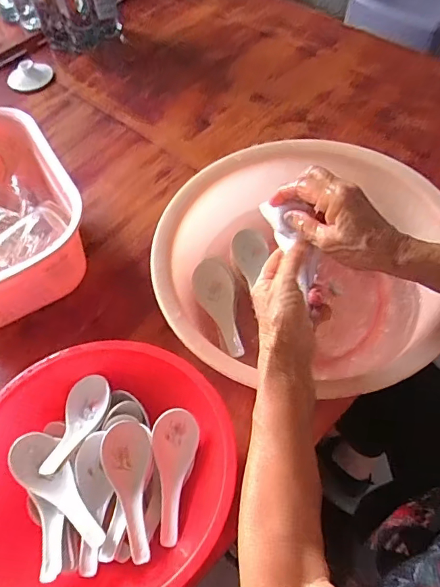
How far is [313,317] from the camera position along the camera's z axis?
16.78 inches

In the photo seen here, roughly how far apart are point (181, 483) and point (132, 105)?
644mm

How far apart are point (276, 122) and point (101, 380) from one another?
1.746ft

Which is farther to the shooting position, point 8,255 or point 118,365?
point 8,255

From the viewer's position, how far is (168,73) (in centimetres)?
89.2

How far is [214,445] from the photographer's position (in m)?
0.43

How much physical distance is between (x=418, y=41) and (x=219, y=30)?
894 mm

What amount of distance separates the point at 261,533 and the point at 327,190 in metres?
0.28

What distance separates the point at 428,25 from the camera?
4.794ft

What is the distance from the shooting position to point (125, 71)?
0.91 meters

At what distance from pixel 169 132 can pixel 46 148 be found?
0.22 m

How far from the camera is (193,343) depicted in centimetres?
42.3

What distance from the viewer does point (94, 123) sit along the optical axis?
0.79 meters

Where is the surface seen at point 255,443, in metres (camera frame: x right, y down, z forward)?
(0.028, 0.117, 0.337)

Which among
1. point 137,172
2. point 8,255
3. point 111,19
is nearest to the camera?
point 8,255

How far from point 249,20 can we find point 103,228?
0.56 m

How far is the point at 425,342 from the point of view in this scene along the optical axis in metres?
0.42

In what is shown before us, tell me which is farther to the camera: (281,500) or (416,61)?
(416,61)

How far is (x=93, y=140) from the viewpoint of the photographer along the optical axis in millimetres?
775

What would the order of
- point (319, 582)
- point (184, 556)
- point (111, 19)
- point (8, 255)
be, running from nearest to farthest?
point (319, 582)
point (184, 556)
point (8, 255)
point (111, 19)

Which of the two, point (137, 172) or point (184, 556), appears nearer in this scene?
point (184, 556)

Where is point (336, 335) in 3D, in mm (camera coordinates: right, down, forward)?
(135, 49, 516)

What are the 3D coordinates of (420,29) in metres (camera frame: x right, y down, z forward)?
(0.621, -0.808, 1.466)
